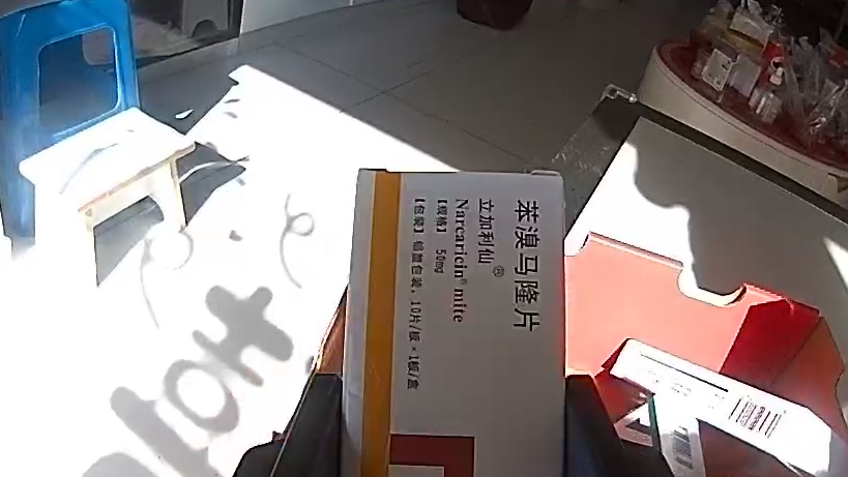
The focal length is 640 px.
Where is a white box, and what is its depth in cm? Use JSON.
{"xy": [456, 265], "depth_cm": 11.4}
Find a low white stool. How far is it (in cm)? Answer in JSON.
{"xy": [87, 177], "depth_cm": 90.3}
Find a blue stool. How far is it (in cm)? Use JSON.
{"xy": [24, 36], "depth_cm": 83.4}
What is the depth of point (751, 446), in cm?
21.0
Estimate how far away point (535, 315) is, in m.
0.11
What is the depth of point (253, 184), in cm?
130.8
